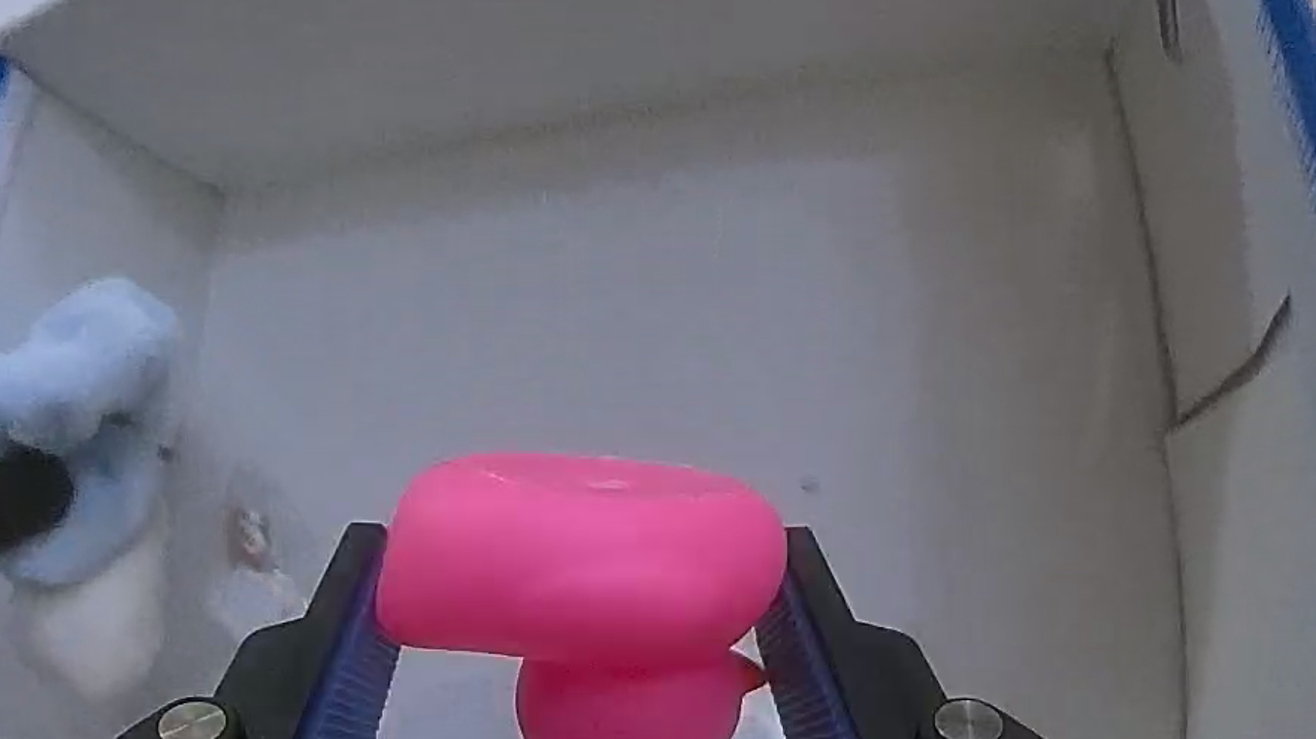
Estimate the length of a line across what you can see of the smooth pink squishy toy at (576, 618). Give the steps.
Real size ~ 4.0 cm
Edge pixels: (377, 579), (735, 649)
Apparent size = sqrt((735 - 377)**2 + (649 - 579)**2) = 365 px
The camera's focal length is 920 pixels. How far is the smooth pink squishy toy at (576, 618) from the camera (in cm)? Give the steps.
Distance = focal length * real size / apparent size = 920 * 4.0 / 365 = 10.1 cm
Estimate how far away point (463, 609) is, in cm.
9.4
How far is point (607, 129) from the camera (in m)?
0.282
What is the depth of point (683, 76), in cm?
25.9
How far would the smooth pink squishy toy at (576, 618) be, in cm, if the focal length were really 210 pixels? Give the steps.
Distance = focal length * real size / apparent size = 210 * 4.0 / 365 = 2.3 cm
